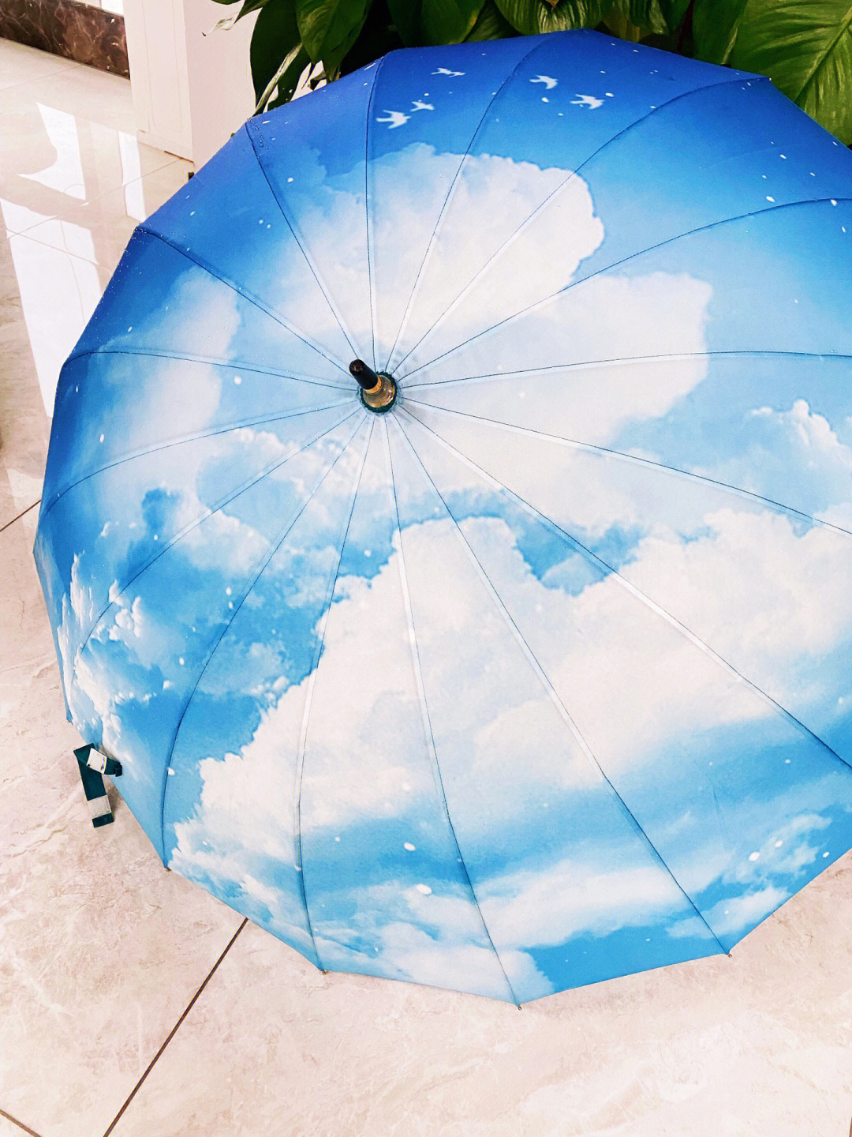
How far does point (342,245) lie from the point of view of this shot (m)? 1.177m
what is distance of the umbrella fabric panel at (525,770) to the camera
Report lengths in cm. 112.6cm
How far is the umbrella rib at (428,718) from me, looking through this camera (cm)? 112.5cm
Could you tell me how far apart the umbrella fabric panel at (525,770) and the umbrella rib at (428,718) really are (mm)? 86mm
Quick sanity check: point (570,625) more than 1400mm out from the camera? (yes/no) No
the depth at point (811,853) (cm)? 121.9cm
